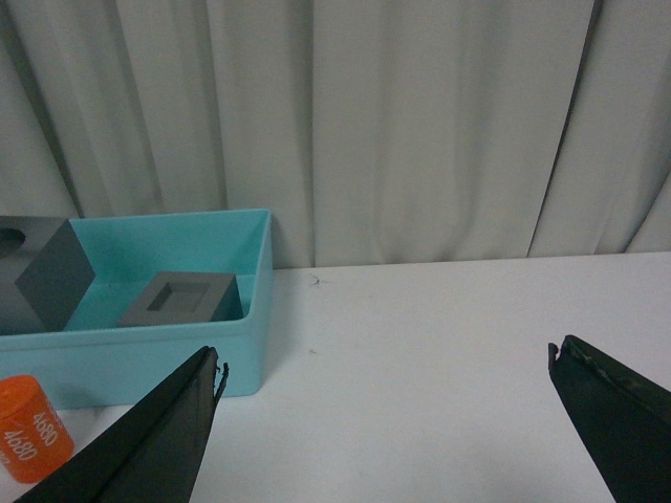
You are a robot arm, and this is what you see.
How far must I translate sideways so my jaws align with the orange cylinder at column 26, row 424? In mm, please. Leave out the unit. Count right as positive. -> -246
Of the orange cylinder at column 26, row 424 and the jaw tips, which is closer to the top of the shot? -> the jaw tips
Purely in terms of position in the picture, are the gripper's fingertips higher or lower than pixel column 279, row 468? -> higher
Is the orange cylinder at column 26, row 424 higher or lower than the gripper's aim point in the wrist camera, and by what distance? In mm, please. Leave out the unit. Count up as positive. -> -201
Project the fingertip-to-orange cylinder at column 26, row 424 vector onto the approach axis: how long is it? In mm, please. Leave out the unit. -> 133
